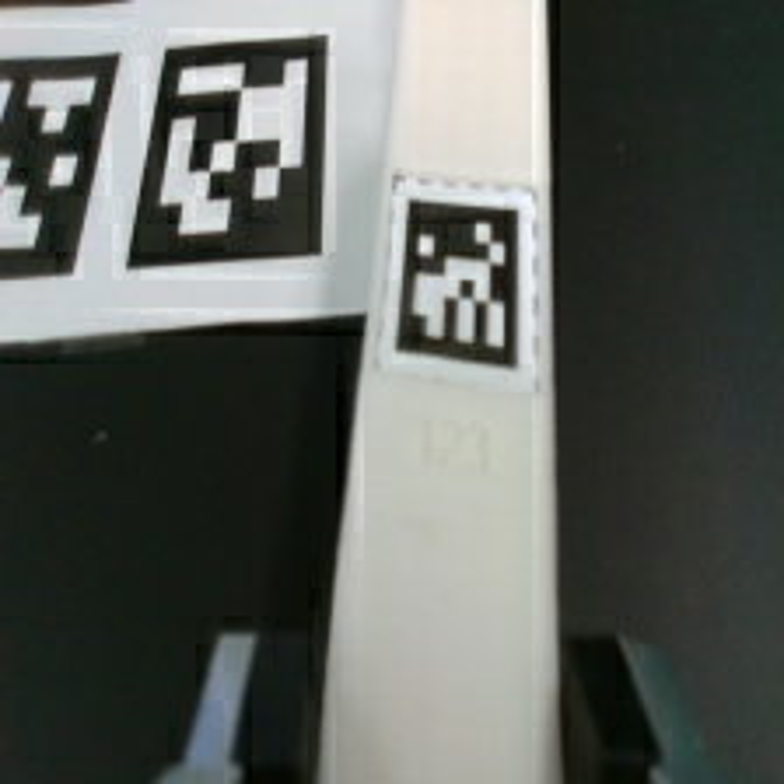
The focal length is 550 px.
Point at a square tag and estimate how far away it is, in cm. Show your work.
Location: (236, 159)
Edges: (148, 151), (323, 156)
Size in the image = sqrt((323 - 148)^2 + (156 - 151)^2) = 175 px
Physical size: about 4.8 cm
Depth = focal length * physical size / size in the image = 550 * 4.8 / 175 = 15.1 cm
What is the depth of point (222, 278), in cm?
13.5
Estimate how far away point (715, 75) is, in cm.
15.3
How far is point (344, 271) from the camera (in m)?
0.14
